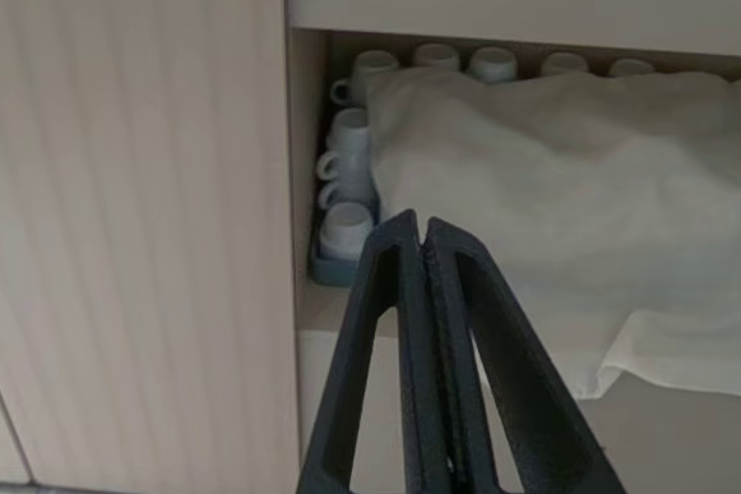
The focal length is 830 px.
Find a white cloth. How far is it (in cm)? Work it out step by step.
Location: (668, 217)
Edges: (673, 388), (674, 73)
Apparent size = sqrt((674 - 673)^2 + (388 - 73)^2) = 315 px
Actual size ≈ 38.3 cm
Depth = focal length * actual size / apparent size = 830 * 38.3 / 315 = 100.9 cm
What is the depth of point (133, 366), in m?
1.039
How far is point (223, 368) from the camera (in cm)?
102.7
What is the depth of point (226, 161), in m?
0.821
